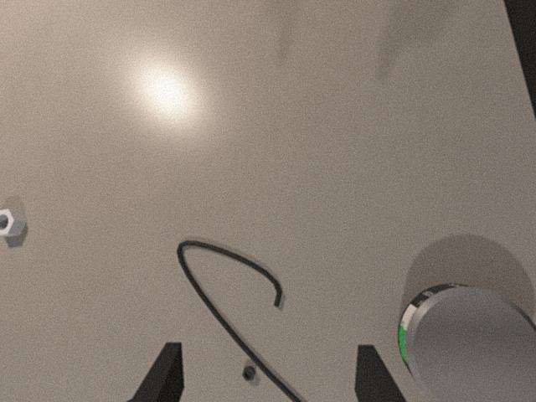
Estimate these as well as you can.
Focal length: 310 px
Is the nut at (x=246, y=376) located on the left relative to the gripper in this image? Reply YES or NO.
YES
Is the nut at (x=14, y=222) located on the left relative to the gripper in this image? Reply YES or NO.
YES
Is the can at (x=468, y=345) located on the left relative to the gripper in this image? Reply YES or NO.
NO
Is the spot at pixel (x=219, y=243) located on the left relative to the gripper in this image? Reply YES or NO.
YES
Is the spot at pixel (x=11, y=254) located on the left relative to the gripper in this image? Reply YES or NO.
YES
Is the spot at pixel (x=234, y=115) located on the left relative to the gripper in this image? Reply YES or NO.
YES
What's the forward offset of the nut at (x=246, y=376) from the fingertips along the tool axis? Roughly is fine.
About 12cm
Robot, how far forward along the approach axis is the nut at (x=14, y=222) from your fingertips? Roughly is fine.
About 20cm
